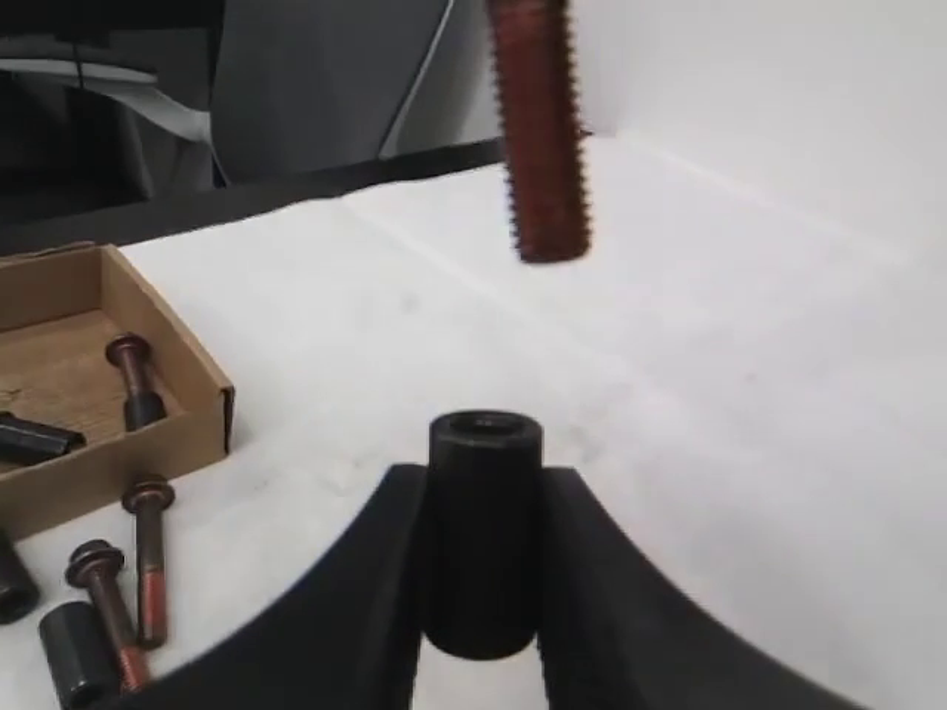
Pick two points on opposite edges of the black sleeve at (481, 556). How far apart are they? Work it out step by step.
Real span ≈ 3.6 cm
Opposite edges: (481, 410), (481, 660)
Apparent span = 660 - 410 = 250 px
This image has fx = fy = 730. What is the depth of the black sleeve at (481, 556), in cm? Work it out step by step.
Distance from the camera = focal length × real span / apparent span = 730 × 3.6 / 250 = 10.5 cm
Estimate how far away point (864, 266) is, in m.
0.641
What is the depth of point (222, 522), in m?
0.315
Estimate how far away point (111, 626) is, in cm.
25.9
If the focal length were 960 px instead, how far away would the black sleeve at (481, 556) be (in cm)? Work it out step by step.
Distance from the camera = focal length × real span / apparent span = 960 × 3.6 / 250 = 13.8 cm
